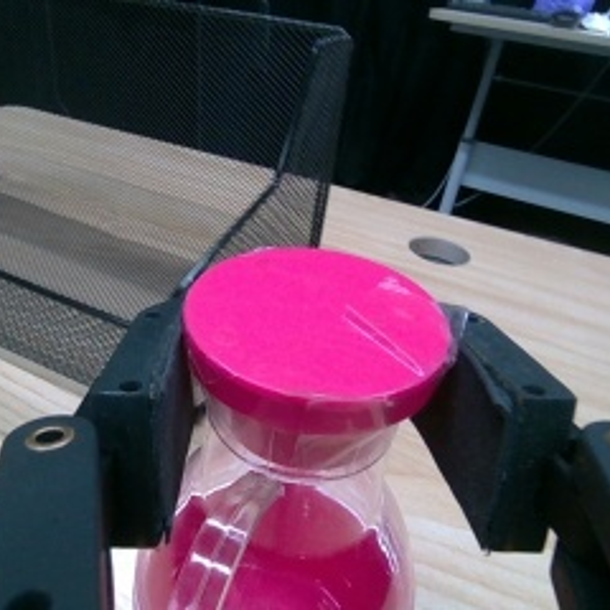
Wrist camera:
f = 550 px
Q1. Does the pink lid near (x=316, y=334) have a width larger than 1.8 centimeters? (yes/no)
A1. yes

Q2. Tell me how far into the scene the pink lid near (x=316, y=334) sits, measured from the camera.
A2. Its depth is about 7.3 centimeters.

